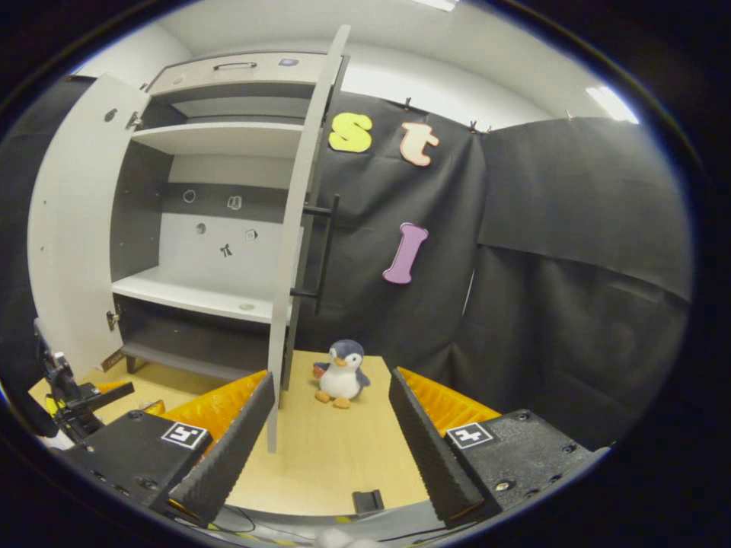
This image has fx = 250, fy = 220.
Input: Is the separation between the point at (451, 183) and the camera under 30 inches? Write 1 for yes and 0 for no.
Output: 0
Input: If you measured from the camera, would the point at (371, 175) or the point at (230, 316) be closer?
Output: the point at (230, 316)
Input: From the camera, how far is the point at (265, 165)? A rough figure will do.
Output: ~24 inches
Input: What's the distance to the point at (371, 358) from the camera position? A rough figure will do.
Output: ~44 inches
